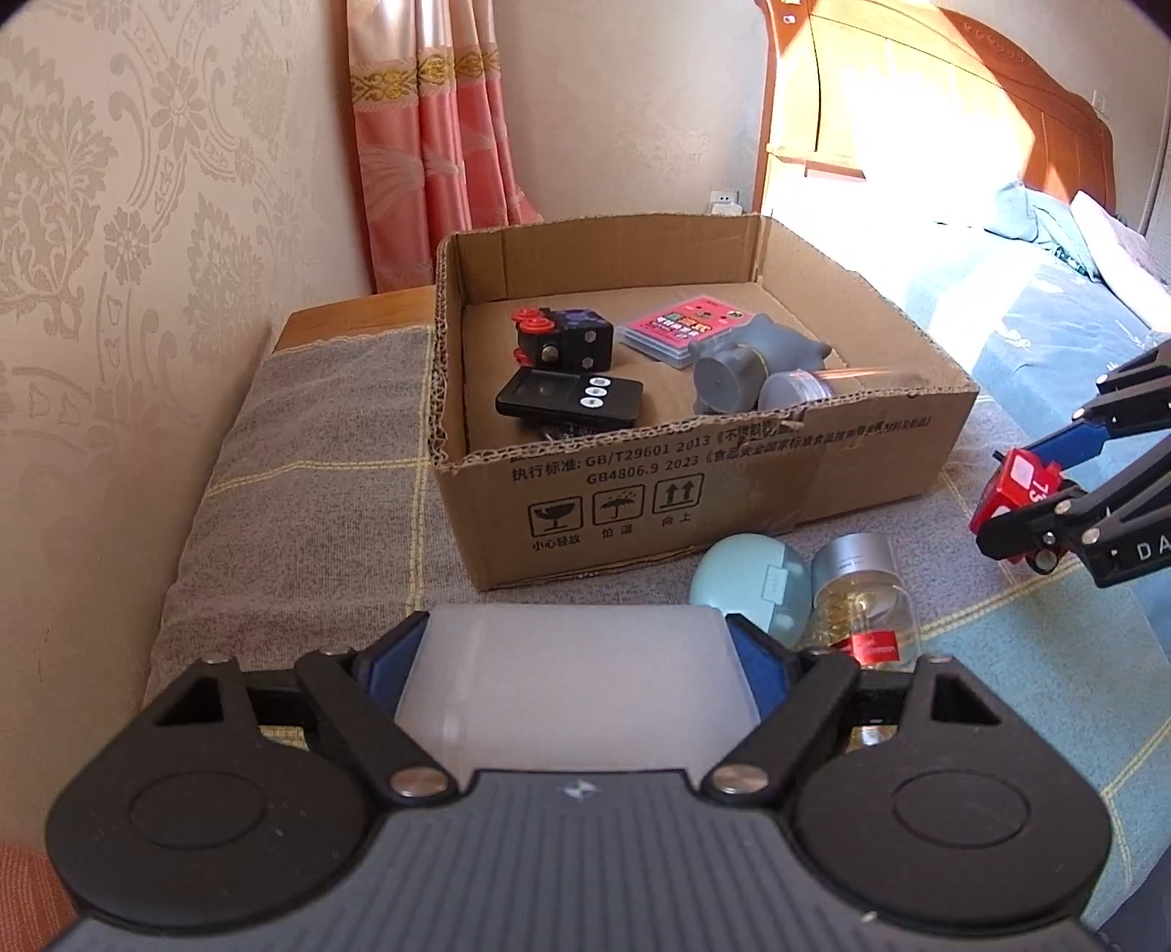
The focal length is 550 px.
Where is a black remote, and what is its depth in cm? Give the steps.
Position in the image: (595, 401)
Opposite edges: (503, 389), (638, 407)
Apparent size = sqrt((638 - 503)^2 + (407 - 389)^2) = 136 px
True size: about 6.8 cm
Distance = focal length * true size / apparent size = 550 * 6.8 / 136 = 27.5 cm
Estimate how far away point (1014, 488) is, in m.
0.165
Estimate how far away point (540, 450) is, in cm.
18.0
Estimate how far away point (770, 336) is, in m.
0.267
